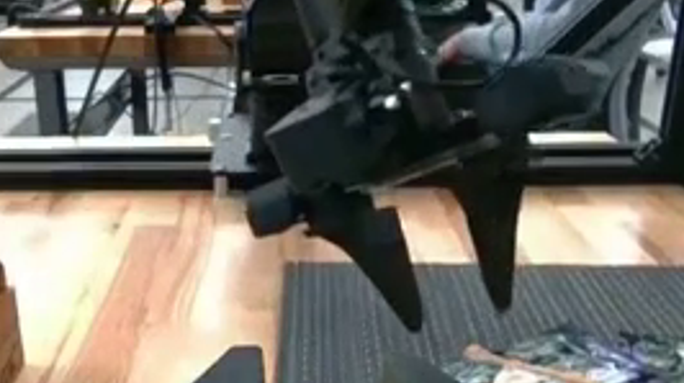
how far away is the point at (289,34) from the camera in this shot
69.9 cm
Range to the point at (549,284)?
57.1 cm
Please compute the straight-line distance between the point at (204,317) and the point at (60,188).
31.2 cm
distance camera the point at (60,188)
76.2 cm
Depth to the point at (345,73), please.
39.4 cm
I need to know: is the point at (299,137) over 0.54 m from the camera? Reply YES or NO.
NO
